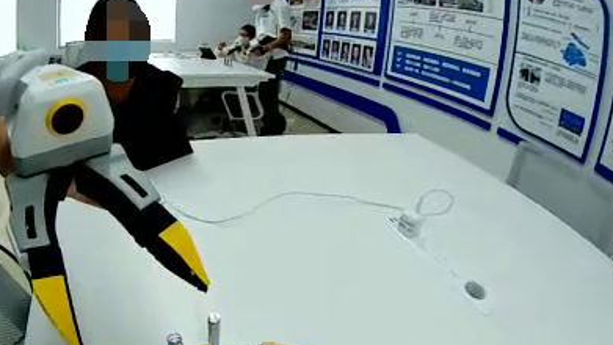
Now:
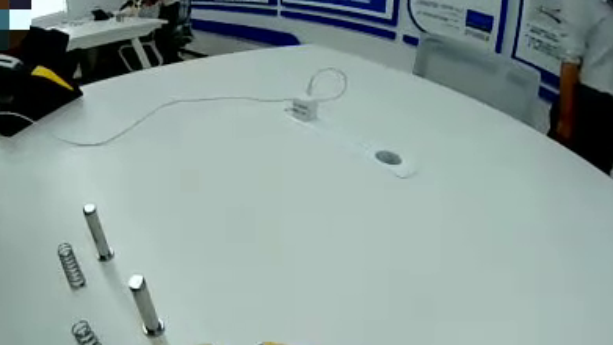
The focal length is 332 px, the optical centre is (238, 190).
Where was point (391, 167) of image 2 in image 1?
[476, 300]
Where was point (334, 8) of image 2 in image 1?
[435, 89]
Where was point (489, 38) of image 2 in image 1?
[578, 141]
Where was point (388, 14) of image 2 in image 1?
[486, 104]
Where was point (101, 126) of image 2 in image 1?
[214, 200]
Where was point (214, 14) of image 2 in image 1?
[318, 74]
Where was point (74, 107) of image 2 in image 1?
[185, 166]
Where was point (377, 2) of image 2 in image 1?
[477, 89]
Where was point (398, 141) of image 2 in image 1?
[489, 273]
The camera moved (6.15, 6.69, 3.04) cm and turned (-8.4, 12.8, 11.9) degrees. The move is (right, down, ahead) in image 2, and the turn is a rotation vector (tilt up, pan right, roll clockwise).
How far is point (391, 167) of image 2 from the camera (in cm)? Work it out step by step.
Same point in image 1: (476, 300)
Lens distortion: too large to triangulate
Estimated depth ≈ 42.6 cm
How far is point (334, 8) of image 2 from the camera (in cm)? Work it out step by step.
Same point in image 1: (435, 89)
Lens distortion: too large to triangulate
Estimated depth ≈ 222.1 cm
